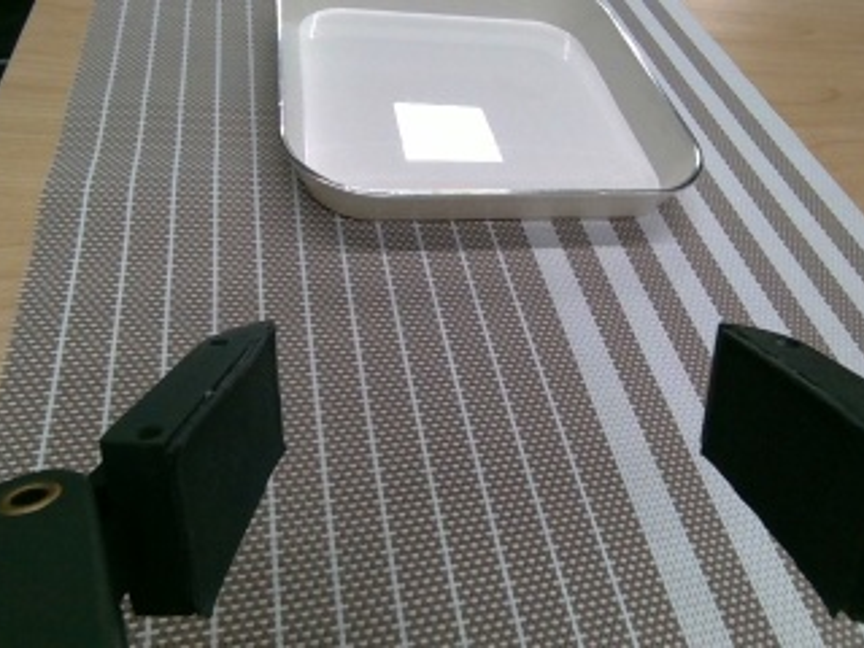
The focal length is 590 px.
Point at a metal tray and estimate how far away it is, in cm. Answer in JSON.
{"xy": [476, 109], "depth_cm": 24.1}
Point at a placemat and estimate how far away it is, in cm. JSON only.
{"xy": [500, 508], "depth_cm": 14.5}
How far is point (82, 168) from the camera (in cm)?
18.9
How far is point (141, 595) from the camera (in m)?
0.067
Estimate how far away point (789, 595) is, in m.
0.143
